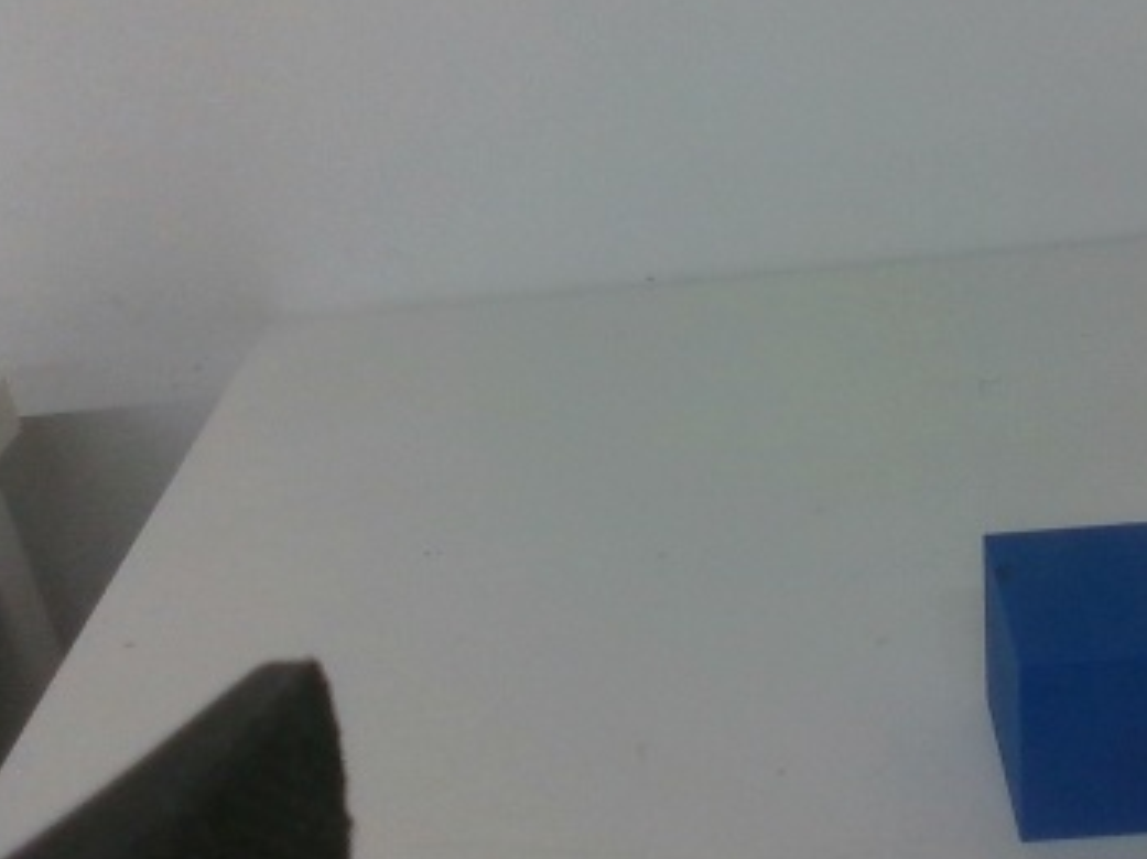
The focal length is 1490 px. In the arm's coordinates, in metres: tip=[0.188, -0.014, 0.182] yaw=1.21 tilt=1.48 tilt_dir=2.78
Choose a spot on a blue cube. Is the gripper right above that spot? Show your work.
Blue cube: pixel (1125, 675)
Where the gripper would land: below the image
Gap right in the image ≈ 0.067 m
Gap up in the image ≈ 0.168 m
Image right, in the arm's axes = (cos(yaw), sin(yaw)) = (cos(1.21), sin(1.21)) = (0.353, 0.936)
Image up, in the arm's axes = (-sin(yaw), cos(yaw)) = (-0.936, 0.353)
Move = gap right × image right + gap up × image up = 0.067 × (0.353, 0.936) + 0.168 × (-0.936, 0.353) = (-0.134, 0.122) m
New position = tip + move = (0.188, -0.014) + (-0.134, 0.122) = (0.054, 0.108) m
Distance to move = √((-0.134)² + 0.122²) = 0.181 m
Lined up (within 0.02 m)? 0.181 ≥ 0.02, so no
